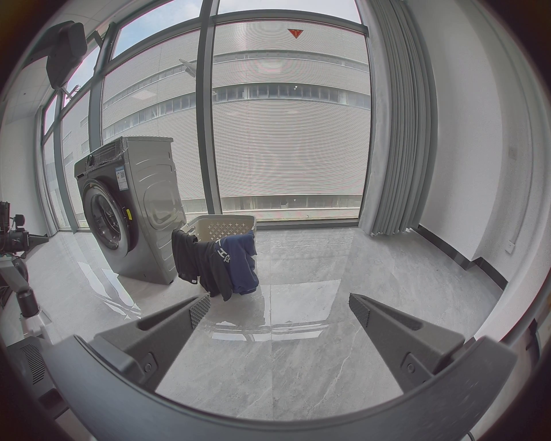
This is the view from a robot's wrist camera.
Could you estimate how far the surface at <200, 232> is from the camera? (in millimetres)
~839 millimetres
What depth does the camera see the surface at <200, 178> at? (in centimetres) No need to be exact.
~123 centimetres
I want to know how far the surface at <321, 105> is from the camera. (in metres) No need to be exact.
~1.04 metres
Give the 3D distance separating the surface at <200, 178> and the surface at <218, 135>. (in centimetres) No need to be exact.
~41 centimetres
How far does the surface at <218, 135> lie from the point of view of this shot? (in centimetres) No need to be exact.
~111 centimetres
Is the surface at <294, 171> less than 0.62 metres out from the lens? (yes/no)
No
